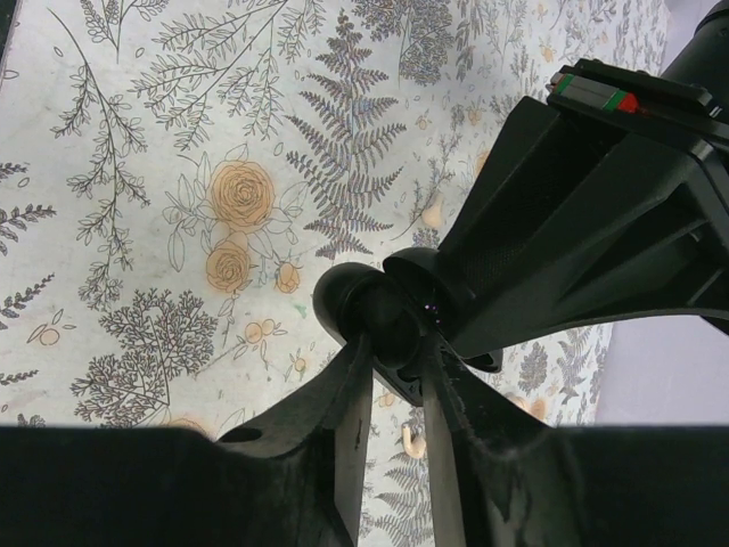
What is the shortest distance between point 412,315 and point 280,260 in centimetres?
17.1

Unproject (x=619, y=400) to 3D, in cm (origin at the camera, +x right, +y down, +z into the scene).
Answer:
(35.5, 17.7, 65.8)

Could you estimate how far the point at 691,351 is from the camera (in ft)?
1.978

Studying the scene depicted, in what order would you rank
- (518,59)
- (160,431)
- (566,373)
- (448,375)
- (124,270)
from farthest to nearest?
(566,373) > (518,59) > (124,270) > (448,375) > (160,431)

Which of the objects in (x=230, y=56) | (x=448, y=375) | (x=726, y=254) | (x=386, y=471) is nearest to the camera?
(x=448, y=375)

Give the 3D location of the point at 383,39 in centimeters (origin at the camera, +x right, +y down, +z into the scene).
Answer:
(1.3, -16.1, 33.9)

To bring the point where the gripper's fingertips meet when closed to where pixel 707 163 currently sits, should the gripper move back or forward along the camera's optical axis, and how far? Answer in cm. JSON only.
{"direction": "back", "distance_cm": 3.4}

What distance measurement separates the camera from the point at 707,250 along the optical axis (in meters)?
0.148

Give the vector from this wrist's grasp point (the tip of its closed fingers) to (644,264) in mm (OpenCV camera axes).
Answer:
(79, -23, 1)

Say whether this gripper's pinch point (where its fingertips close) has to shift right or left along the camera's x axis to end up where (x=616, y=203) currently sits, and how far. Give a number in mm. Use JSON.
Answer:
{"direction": "right", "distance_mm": 57}

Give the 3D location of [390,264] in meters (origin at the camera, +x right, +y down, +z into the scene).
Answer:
(0.008, -0.003, 0.150)

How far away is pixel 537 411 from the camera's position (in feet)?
1.801

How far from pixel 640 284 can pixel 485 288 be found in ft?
0.184

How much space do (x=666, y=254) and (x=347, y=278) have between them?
10.1cm

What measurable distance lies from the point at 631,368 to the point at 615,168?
0.628m

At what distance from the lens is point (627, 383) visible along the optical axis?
65.4 centimetres

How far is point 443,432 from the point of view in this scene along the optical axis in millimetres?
83

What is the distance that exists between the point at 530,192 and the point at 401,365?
7.1cm

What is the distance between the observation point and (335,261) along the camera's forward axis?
0.332 m

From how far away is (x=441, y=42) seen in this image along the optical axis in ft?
1.237

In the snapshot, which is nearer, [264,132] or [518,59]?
[264,132]

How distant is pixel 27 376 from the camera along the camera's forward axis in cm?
22.5

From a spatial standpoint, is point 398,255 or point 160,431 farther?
point 398,255

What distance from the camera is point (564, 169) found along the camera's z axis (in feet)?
0.525

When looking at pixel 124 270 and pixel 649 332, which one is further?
pixel 649 332

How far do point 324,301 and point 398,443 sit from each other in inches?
10.94

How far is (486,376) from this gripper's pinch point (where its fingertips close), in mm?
349
